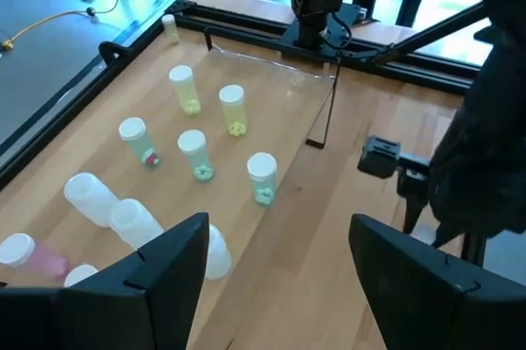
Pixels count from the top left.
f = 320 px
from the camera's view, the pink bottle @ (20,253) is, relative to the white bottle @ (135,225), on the left.
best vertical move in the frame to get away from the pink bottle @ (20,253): up
